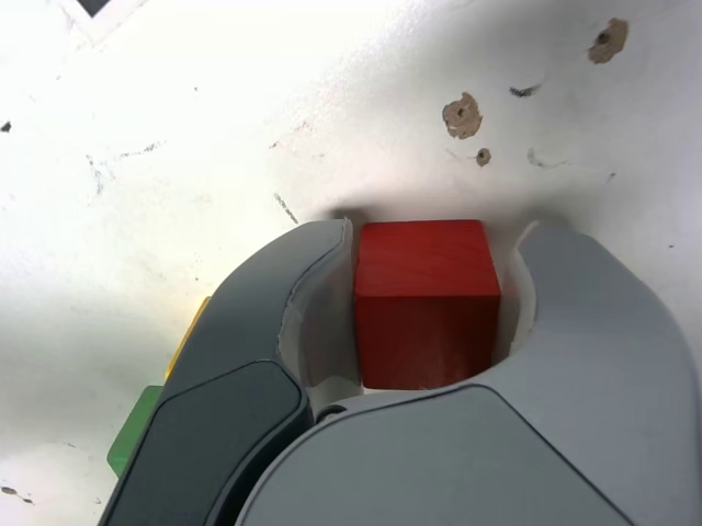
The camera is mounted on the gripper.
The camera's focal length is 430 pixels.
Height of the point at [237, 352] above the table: 3.0 in
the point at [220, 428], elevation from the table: 3.7 in
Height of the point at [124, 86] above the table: 0.0 in
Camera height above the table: 5.1 in
